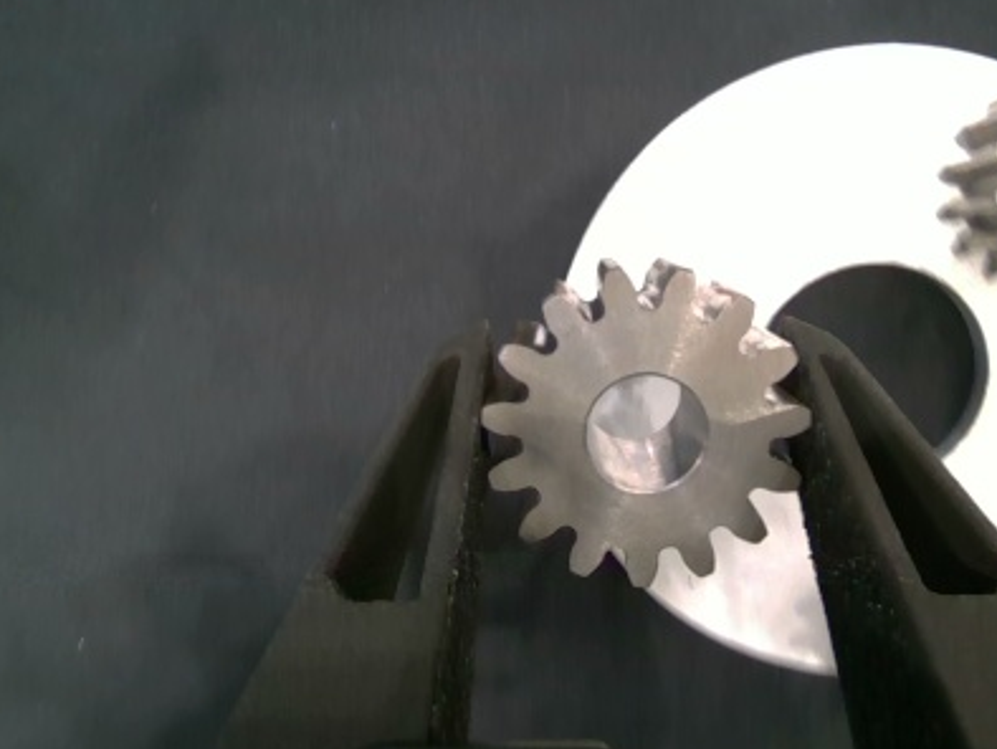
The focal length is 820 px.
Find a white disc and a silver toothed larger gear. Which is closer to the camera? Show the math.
White disc: at (783, 191), depth ≈ 16.8 cm
Silver toothed larger gear: at (671, 469), depth ≈ 10.7 cm
Compare the depths: 10.7 < 16.8
Closer: silver toothed larger gear
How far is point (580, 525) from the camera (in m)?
0.106
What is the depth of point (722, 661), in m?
0.198
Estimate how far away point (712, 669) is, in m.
0.198
